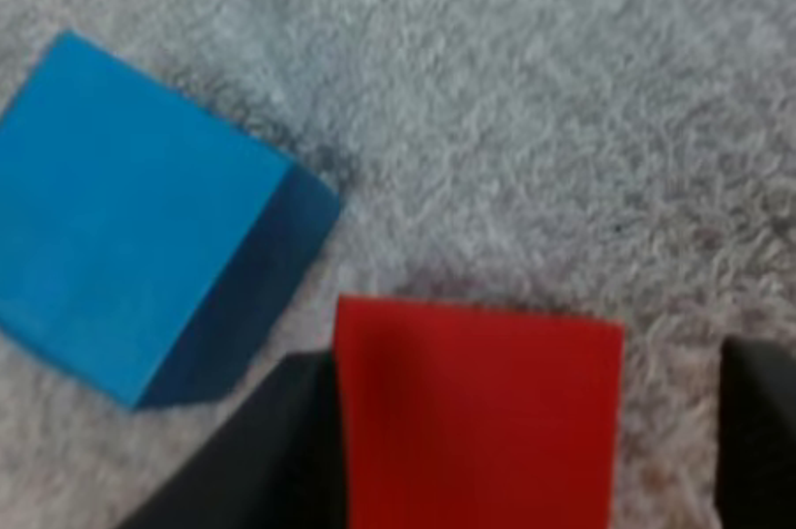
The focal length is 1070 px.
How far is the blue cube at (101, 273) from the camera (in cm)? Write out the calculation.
Physical size ≈ 3.8 cm
Opposite edges: (46, 361), (203, 112)
Apparent size = √((203 − 46)² + (361 − 112)²) = 294 px
Depth = focal length × physical size / apparent size = 1070 × 3.8 / 294 = 13.8 cm
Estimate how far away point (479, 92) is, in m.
0.182
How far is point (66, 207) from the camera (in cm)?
14.3
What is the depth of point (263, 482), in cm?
8.9
